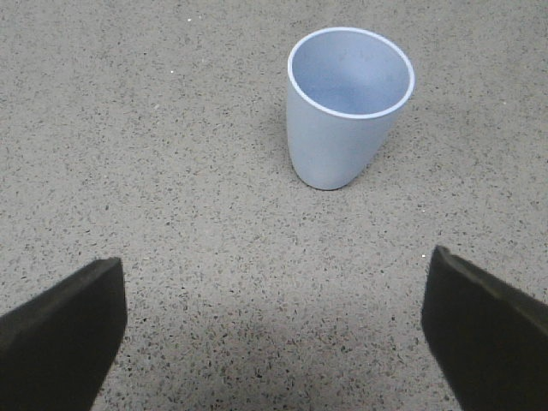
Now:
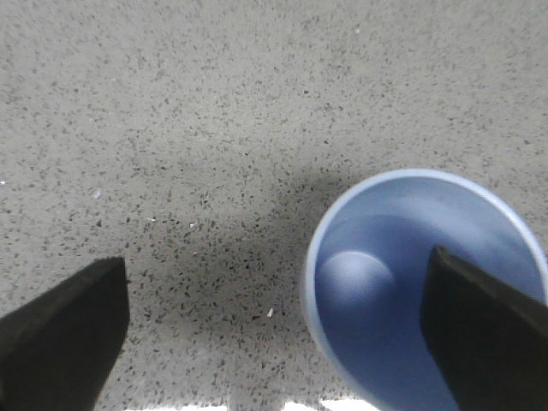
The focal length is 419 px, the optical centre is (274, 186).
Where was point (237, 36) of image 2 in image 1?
[248, 30]
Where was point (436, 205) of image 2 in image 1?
[360, 61]
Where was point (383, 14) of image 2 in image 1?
[342, 21]
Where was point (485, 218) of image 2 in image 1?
[383, 56]
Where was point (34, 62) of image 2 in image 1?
[119, 40]
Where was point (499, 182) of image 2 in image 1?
[420, 107]
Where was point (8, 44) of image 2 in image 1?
[103, 31]
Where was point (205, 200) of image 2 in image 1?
[227, 112]
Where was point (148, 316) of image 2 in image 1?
[188, 172]
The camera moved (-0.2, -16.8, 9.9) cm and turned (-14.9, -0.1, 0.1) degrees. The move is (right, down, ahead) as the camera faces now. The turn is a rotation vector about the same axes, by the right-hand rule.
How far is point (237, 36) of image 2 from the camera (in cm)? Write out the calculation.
In image 1: (248, 30)
Lens distortion: small
Corrected for the turn = (248, 30) rotated by (14.9, 0.1, -0.1) degrees = (245, -111)
Parallax in y = -111 − 36 = -147 px
Pixels from centre = -111 − 186 = -297 px
Depth = (focal length × move down − pixels from centre × move ahead) ÷ parallax = (419 × (-16.8) − (-297) × 9.9) ÷ (-147) = (-7039.2 − (-2940.3)) ÷ (-147) = -4098.9 ÷ (-147) = 27.9 cm
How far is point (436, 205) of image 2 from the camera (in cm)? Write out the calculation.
In image 1: (360, 61)
Lens distortion: small
Corrected for the turn = (360, 61) rotated by (14.9, 0.1, -0.1) degrees = (371, -71)
Parallax in y = -71 − 205 = -276 px
Pixels from centre = -71 − 186 = -257 px
Depth = (focal length × move down − pixels from centre × move ahead) ÷ parallax = (419 × (-16.8) − (-257) × 9.9) ÷ (-276) = (-7039.2 − (-2544.3)) ÷ (-276) = -4494.9 ÷ (-276) = 16.3 cm
